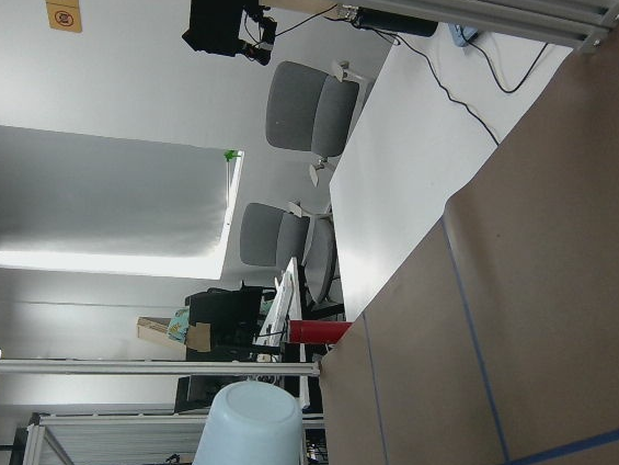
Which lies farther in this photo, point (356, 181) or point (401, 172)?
point (356, 181)

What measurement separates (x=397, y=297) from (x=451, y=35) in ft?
1.873

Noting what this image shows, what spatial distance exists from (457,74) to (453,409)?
2.181 feet

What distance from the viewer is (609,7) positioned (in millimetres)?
520

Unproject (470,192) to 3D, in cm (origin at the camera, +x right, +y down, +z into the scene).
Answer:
(25.1, -6.2, 79.3)

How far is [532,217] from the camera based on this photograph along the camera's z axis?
0.652m

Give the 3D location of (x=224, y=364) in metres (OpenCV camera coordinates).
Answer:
(-0.242, 0.375, 1.429)

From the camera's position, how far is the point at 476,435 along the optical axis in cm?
74.0

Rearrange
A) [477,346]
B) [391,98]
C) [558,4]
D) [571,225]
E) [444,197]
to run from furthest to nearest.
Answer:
[391,98], [444,197], [477,346], [571,225], [558,4]

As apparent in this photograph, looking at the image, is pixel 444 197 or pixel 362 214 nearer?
pixel 444 197

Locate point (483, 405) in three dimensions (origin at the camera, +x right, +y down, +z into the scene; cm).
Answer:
(25.0, 24.8, 72.7)

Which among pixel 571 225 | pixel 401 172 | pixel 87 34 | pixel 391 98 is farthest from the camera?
pixel 87 34

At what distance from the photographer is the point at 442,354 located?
0.847 metres

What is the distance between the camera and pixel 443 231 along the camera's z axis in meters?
0.870

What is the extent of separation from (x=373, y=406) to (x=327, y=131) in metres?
1.697

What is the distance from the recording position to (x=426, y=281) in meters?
0.913

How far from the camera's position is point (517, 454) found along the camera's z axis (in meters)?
0.649

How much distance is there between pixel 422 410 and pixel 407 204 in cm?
52.1

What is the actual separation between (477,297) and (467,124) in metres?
0.406

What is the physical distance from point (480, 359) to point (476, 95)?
0.518 meters

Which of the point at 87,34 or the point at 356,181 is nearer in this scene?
the point at 356,181

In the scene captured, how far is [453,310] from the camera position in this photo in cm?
82.2

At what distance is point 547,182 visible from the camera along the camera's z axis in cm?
63.2
